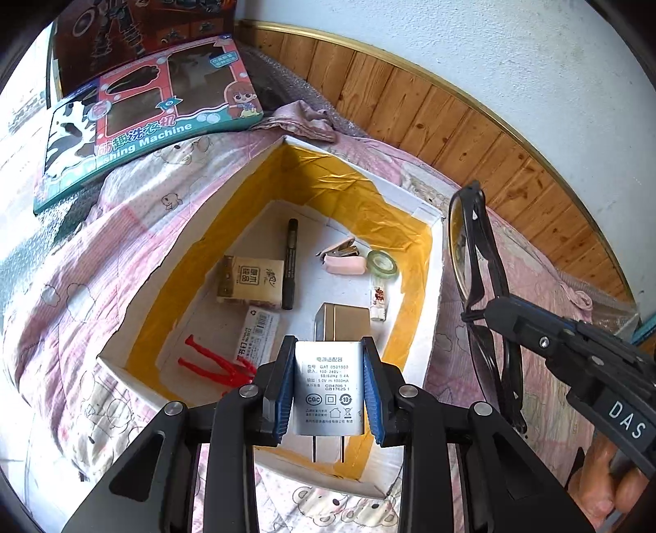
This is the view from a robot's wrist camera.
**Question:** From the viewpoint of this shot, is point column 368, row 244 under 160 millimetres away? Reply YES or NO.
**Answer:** NO

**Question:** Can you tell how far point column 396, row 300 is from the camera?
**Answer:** roughly 335 millimetres

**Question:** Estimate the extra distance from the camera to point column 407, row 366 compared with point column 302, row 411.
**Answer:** roughly 111 millimetres

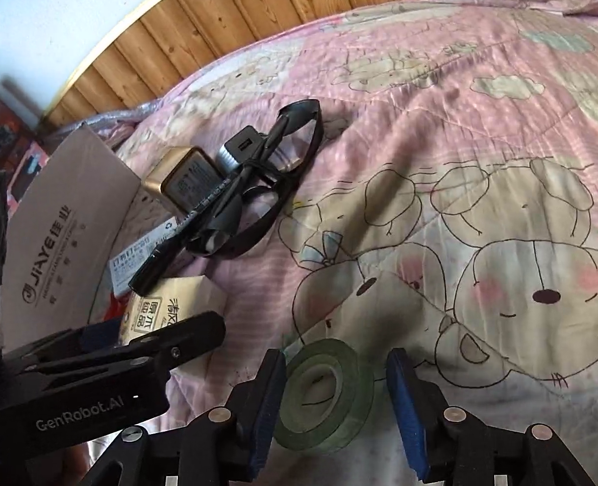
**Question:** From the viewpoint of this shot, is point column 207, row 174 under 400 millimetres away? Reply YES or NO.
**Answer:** YES

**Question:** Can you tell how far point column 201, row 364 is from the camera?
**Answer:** roughly 152 millimetres

